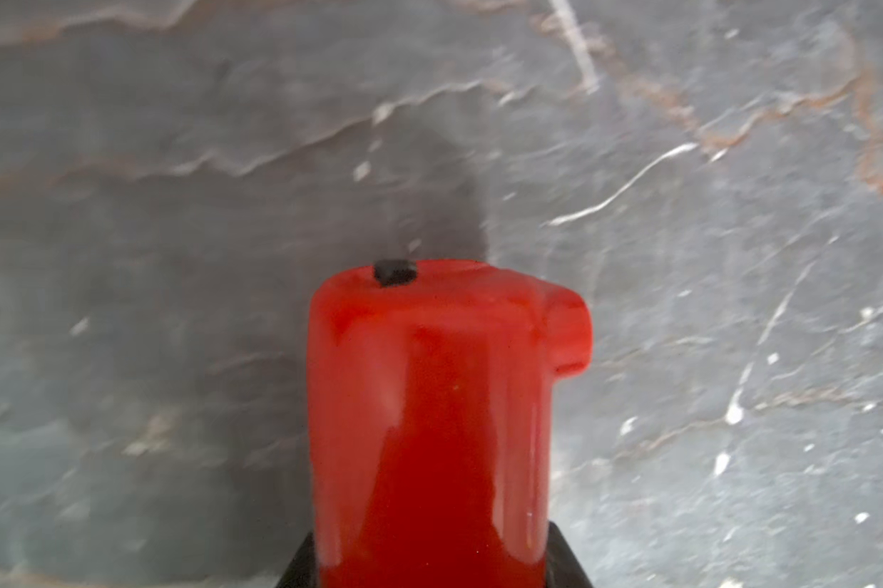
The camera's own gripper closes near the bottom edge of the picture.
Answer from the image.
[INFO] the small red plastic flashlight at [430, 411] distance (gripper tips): 50 millimetres
